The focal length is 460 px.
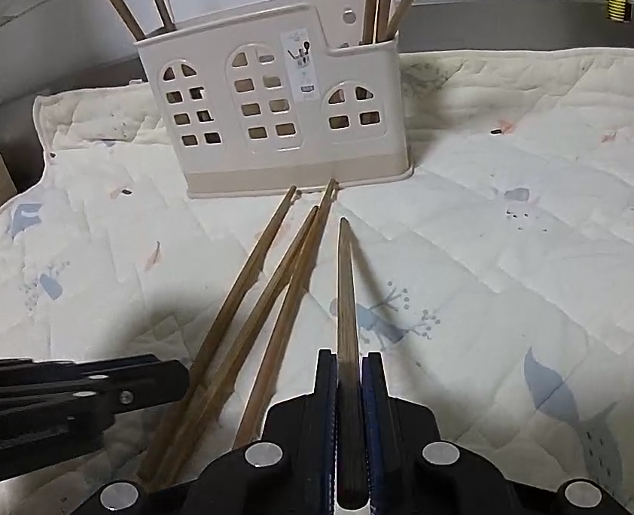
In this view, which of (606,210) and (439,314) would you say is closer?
(439,314)

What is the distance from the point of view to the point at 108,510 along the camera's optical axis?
0.207 feet

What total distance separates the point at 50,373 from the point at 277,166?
23.0cm

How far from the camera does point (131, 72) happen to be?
45.0 centimetres

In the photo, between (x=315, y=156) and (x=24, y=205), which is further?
(x=24, y=205)

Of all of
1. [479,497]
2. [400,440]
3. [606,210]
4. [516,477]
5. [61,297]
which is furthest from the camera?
[61,297]

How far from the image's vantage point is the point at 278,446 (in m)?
0.08

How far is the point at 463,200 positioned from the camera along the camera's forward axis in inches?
12.12

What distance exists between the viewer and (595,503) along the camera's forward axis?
0.06m

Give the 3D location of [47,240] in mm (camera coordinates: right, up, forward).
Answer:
(-257, 15, 389)

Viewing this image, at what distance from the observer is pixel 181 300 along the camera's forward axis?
0.930 feet

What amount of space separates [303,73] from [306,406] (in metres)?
0.26

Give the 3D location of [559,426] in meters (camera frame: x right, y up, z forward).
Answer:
(0.099, -0.071, 0.164)

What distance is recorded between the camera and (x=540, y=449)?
0.522ft

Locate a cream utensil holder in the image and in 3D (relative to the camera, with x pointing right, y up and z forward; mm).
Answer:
(269, 98), at (-35, 113, 314)

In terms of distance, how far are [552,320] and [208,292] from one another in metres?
0.20

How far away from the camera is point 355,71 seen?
0.970 ft

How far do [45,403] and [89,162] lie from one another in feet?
1.45
